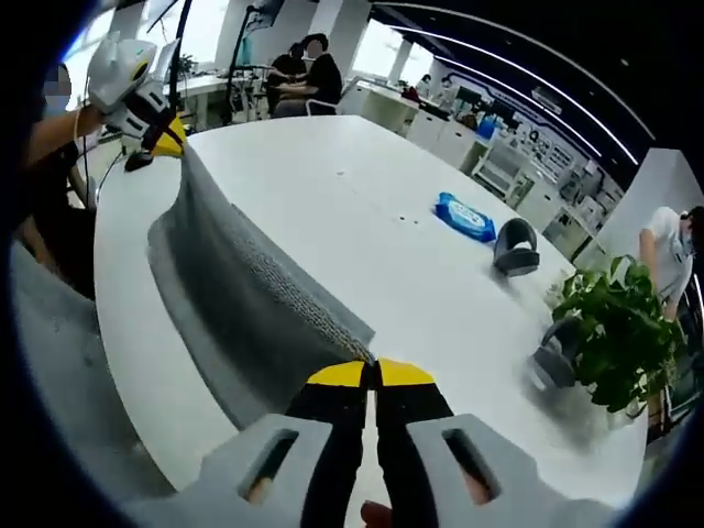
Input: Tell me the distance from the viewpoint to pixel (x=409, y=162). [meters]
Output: 0.769 meters
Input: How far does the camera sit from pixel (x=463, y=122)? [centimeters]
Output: 285.2 centimeters
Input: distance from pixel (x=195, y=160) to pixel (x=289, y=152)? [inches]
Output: 16.7 inches
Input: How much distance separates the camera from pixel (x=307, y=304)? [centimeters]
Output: 13.2 centimeters
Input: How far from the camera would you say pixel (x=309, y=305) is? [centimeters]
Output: 13.2 centimeters
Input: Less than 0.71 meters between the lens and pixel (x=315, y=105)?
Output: nope
